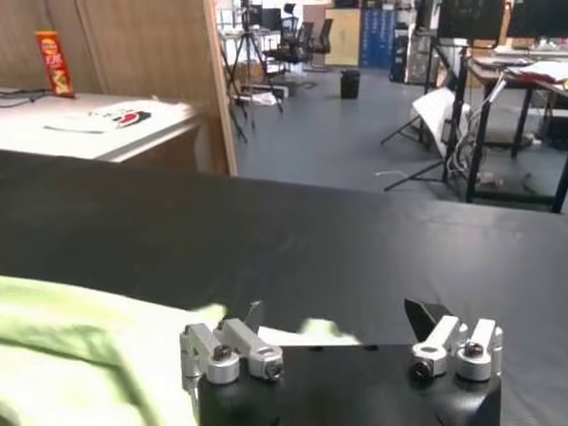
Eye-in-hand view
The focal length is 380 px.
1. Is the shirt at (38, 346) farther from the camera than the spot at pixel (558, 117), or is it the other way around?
My answer is the spot at pixel (558, 117).
